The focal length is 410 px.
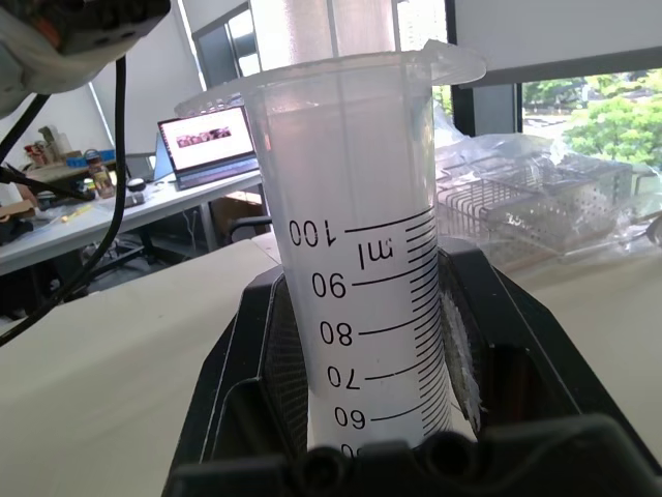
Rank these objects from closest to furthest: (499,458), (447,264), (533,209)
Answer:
(499,458) → (447,264) → (533,209)

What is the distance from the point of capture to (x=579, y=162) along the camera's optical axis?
0.42 metres

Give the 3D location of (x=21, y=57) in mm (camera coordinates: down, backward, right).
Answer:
(-83, -179, -135)

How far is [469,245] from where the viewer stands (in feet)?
0.27

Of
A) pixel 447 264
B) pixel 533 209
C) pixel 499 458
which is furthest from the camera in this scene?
pixel 533 209

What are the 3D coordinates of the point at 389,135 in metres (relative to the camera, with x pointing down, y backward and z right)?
(-0.019, -0.069, 0.011)

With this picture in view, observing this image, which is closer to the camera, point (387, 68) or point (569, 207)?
point (387, 68)

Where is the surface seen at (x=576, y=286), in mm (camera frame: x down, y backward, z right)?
(39, -397, 244)

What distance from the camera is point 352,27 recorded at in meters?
0.07

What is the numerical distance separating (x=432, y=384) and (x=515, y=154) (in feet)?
1.40

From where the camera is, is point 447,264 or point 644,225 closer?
point 447,264

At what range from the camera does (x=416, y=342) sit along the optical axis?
3.12 inches

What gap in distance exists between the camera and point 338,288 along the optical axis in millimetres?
74

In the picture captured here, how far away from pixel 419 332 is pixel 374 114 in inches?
1.63

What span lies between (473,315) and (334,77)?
4.4cm

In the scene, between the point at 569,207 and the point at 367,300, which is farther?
the point at 569,207

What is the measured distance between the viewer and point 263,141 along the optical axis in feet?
0.24

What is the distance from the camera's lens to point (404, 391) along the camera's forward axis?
83 millimetres

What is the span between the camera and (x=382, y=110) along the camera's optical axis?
0.07 m

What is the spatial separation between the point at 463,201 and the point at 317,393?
382 millimetres

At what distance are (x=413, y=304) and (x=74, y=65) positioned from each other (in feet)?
0.64

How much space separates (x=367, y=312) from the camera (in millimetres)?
74

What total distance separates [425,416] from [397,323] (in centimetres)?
2.5
